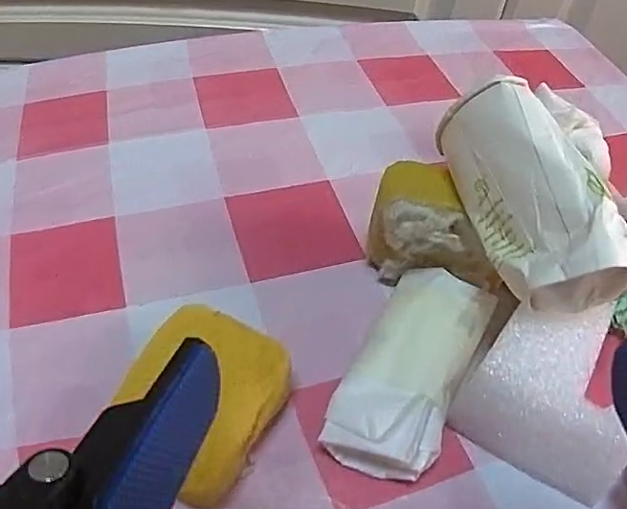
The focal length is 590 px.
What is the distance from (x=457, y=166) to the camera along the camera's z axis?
0.745ft

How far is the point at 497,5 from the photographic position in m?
0.58

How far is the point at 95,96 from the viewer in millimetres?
350

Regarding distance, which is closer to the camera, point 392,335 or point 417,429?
point 417,429

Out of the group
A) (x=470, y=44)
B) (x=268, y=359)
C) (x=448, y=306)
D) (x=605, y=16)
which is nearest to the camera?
(x=268, y=359)

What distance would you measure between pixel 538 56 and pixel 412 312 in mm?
300

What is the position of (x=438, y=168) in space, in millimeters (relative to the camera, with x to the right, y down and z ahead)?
(53, -36, 246)

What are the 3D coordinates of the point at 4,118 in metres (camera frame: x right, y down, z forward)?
(-0.199, -0.079, 0.330)

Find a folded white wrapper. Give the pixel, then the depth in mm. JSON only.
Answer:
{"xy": [402, 385], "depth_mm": 211}

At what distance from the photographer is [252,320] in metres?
0.26

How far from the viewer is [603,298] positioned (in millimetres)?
193

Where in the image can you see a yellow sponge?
(230,409)

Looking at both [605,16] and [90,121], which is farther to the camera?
[605,16]

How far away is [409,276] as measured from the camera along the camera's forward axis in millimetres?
257

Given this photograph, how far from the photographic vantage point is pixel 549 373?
0.618ft

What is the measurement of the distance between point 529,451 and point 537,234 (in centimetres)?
8.2

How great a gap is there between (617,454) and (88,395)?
20.2 centimetres

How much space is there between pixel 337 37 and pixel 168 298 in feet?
0.82

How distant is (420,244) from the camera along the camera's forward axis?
0.25m
